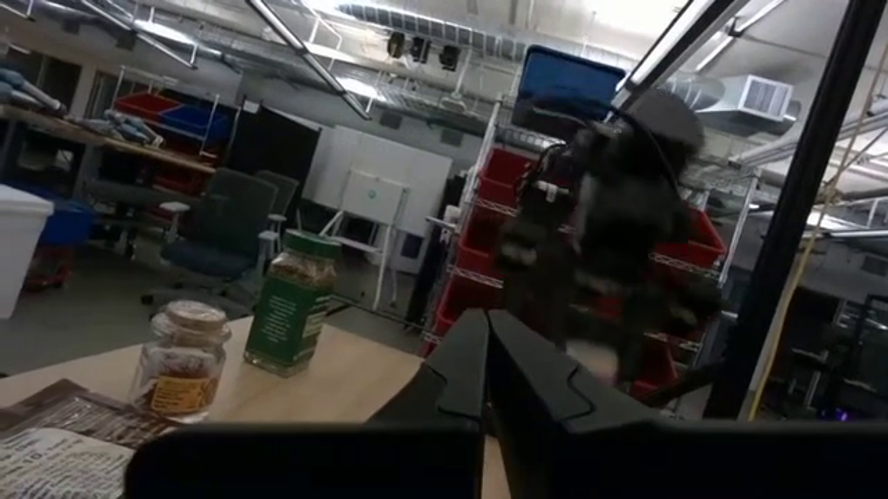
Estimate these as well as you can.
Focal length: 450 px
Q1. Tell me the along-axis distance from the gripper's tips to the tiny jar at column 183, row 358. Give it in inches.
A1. ~4 inches

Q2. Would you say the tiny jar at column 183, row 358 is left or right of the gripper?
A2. Left

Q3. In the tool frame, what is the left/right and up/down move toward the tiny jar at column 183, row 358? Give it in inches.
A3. 6 inches to the left, then 3 inches down

